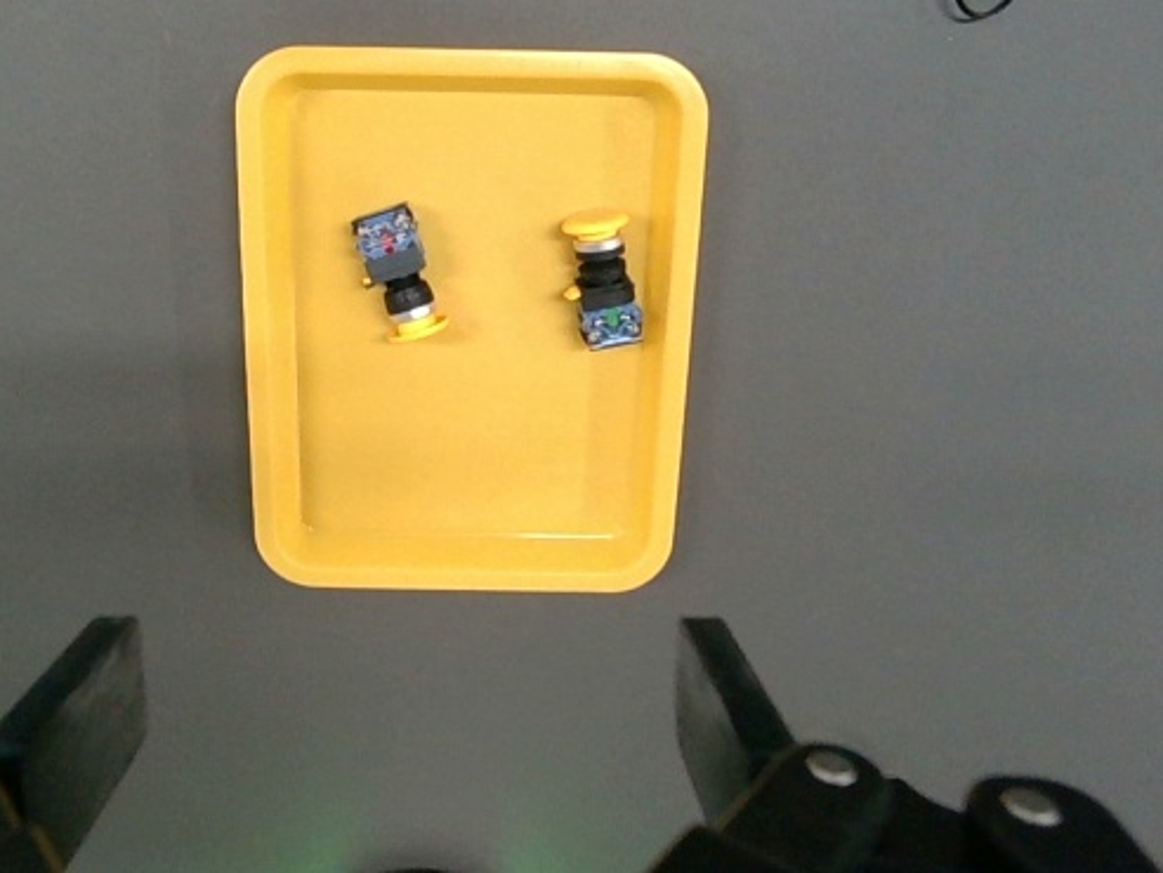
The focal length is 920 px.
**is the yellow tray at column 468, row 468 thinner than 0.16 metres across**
No.

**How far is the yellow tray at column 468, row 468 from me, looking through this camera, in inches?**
23.5

